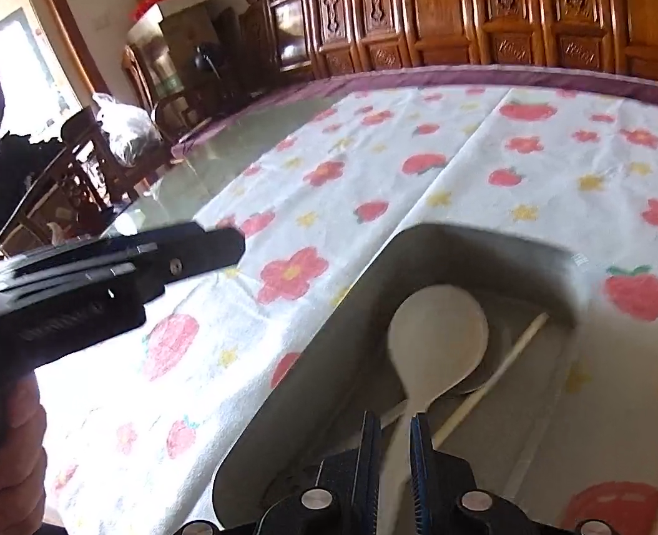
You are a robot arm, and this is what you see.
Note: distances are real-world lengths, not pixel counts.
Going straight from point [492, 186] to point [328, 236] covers 164 millimeters.
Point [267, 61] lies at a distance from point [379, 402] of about 1861 millimeters.
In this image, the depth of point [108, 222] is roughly 1164 millimeters.
